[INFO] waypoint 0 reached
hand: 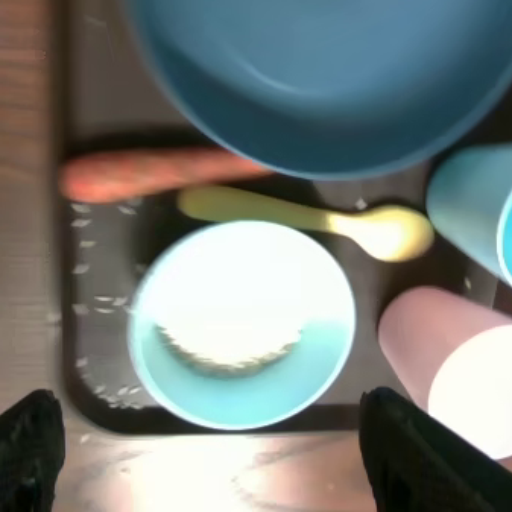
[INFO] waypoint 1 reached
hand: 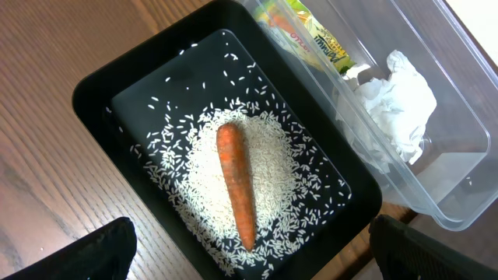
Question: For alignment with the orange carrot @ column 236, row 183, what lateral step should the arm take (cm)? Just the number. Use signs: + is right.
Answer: -1.3

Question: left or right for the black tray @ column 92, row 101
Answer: left

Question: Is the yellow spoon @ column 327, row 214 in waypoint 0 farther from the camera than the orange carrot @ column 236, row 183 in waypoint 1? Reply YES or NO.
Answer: YES

